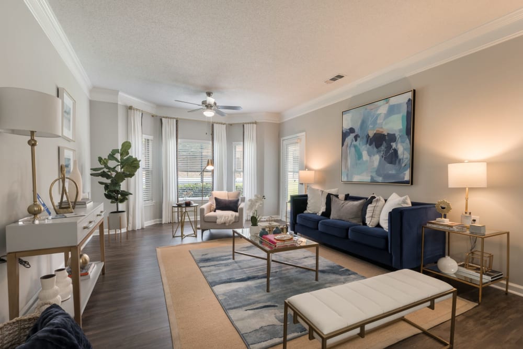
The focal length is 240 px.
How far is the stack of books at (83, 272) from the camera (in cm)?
259.8
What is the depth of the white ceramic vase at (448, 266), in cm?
275.6
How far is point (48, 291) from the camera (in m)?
1.894
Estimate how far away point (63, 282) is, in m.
2.180
